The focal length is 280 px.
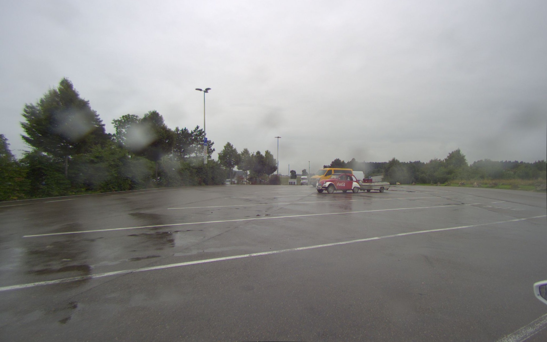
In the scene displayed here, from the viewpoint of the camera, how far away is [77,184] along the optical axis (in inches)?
699

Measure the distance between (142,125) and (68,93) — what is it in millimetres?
6664

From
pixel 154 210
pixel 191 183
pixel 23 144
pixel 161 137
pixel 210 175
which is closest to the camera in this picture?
pixel 154 210

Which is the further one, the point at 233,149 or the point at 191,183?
the point at 233,149

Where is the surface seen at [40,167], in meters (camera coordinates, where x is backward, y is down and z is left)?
(-14.74, -0.28, 12.33)

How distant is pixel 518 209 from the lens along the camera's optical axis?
1250 cm

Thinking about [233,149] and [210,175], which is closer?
[210,175]

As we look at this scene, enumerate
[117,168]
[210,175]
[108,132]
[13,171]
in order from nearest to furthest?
[13,171]
[117,168]
[210,175]
[108,132]

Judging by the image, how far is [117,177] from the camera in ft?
63.7

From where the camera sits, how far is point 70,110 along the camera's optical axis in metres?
15.9

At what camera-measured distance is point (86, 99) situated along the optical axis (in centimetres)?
1690

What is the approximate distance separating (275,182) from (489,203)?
45.7 m

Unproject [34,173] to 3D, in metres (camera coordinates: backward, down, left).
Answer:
(-15.07, 0.02, 12.95)

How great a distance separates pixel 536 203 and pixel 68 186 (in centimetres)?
2592

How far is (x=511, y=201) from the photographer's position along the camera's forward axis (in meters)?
15.4

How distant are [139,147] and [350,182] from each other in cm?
1703

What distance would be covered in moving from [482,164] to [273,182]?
2456 inches

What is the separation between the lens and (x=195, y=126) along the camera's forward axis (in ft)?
199

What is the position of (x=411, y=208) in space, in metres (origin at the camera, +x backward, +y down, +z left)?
(-11.92, 1.43, -5.77)

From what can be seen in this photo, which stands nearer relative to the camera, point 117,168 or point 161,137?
point 117,168

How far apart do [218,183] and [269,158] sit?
21.8 meters

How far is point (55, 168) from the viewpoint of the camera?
1556 centimetres

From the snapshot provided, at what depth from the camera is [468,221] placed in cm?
896
